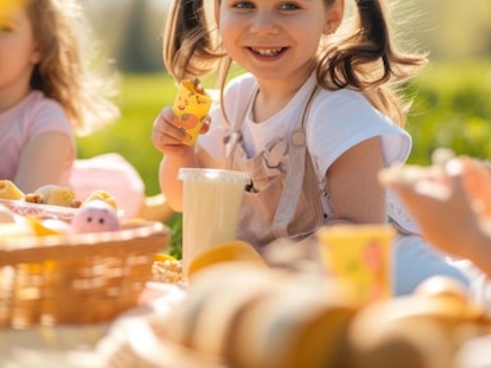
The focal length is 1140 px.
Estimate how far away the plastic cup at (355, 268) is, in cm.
192.8
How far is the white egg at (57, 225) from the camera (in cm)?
268.4
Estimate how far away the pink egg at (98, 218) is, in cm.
256.2
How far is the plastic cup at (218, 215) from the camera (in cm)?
300.4
